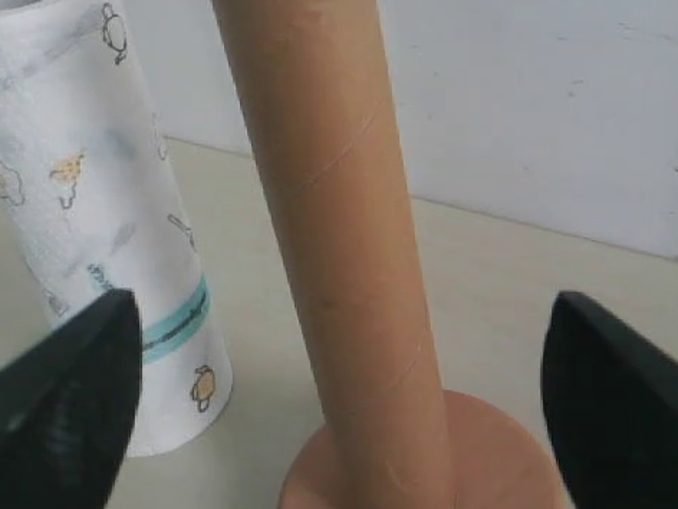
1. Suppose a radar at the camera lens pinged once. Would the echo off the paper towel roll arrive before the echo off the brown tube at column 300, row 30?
no
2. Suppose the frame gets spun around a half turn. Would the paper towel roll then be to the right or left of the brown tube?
right
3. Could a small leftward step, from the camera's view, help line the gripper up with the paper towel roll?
yes
